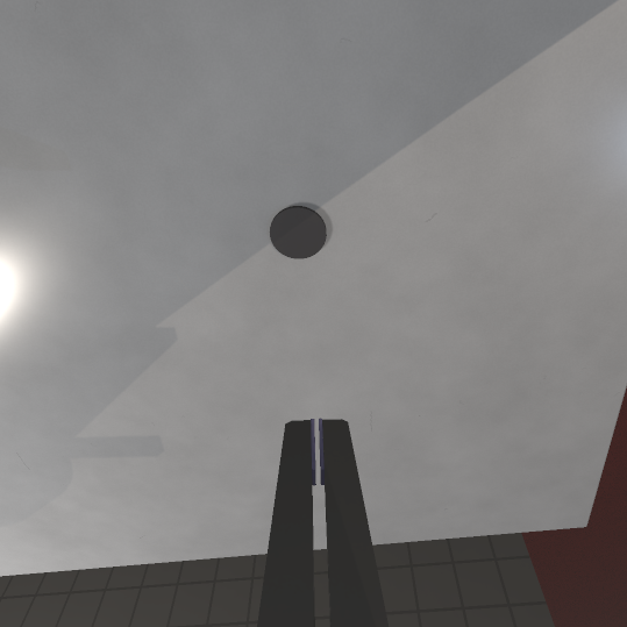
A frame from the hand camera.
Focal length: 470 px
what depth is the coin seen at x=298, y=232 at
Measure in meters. around 0.205 m
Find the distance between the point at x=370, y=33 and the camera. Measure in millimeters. around 162 mm
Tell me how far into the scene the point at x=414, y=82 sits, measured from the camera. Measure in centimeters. around 17.1 cm
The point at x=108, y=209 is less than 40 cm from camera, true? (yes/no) yes
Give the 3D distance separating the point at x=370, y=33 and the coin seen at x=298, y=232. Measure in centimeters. around 8.0 cm
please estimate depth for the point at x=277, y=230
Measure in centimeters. around 20.5 cm
